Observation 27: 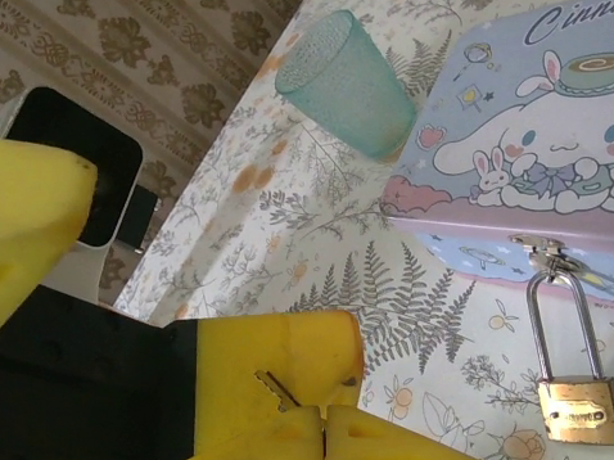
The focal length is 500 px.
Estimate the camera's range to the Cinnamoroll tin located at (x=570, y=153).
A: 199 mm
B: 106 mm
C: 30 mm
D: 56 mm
A
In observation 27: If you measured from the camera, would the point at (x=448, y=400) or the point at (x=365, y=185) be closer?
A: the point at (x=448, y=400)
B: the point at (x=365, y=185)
A
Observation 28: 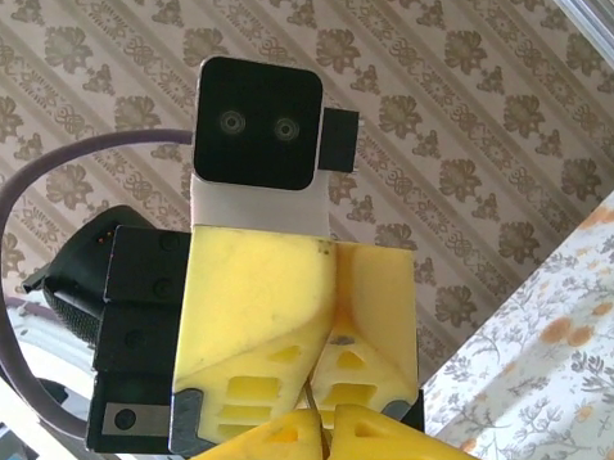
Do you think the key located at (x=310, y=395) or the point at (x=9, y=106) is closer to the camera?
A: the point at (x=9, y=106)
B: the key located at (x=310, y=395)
B
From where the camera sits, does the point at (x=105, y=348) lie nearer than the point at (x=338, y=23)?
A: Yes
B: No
A
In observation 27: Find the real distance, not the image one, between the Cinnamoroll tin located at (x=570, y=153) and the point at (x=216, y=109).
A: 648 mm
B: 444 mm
A
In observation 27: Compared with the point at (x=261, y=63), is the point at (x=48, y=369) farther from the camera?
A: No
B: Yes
A
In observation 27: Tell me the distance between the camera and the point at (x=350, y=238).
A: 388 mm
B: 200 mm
A
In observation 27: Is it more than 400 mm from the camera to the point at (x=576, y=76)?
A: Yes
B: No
B
